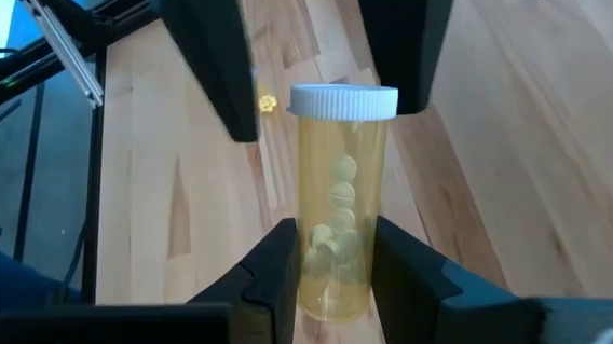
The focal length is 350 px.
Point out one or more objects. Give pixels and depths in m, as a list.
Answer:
- yellow bottle (342, 197): 0.086 m

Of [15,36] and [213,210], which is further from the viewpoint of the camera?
[15,36]

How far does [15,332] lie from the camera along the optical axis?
0.115 ft

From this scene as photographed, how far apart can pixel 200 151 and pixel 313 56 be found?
16.5 centimetres

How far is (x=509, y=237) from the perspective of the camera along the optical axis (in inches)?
10.35

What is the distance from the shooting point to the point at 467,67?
1.032ft

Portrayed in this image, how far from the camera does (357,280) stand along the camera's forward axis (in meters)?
0.09

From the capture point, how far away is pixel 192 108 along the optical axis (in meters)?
0.42

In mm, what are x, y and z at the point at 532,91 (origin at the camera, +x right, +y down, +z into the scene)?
(187, -67, 289)

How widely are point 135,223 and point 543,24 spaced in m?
0.45

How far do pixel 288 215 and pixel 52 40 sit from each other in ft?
1.34

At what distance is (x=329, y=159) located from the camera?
0.274 ft

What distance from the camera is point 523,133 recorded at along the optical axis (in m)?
0.28

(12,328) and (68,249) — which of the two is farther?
(68,249)

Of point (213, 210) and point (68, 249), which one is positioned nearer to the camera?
point (213, 210)

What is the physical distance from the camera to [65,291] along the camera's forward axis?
15.62 inches

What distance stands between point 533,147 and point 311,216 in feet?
0.85

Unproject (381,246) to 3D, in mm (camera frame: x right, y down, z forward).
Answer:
(19, 18, 87)
